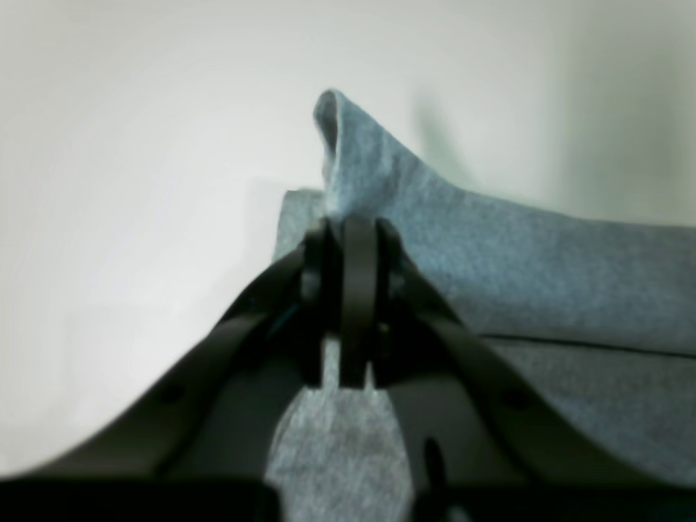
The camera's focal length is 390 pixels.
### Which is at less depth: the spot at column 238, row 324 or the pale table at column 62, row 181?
That would be the spot at column 238, row 324.

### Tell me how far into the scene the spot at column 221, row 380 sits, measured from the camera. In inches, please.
It's about 2.6 inches away.

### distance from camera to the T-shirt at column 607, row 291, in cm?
18.3 centimeters from the camera.

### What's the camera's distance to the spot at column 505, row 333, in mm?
181 millimeters or so.

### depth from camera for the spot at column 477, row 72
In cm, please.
It's about 20.9 centimeters away.

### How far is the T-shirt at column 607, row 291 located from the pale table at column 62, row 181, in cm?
It comes to 27.5 centimeters.

